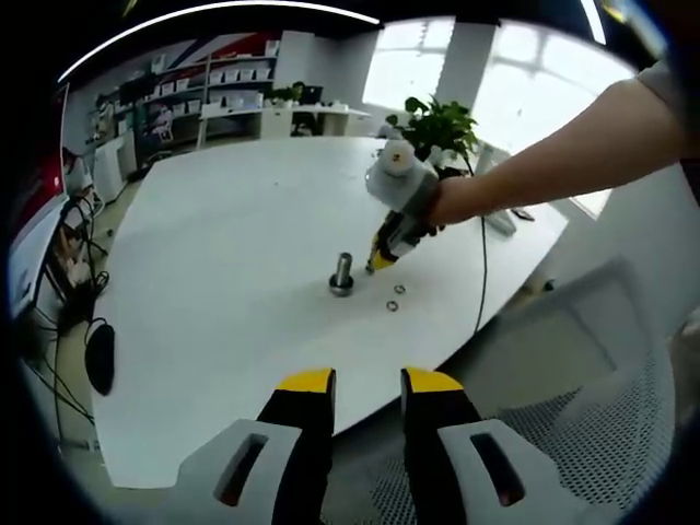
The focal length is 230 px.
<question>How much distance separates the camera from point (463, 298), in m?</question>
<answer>Around 0.398m</answer>
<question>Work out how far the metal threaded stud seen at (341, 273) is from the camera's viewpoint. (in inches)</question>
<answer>Around 12.8in</answer>
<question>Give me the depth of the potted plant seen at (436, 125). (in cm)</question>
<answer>Around 80.7cm</answer>
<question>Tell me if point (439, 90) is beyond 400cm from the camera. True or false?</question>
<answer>False</answer>
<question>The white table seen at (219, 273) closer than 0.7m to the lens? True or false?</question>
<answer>True</answer>
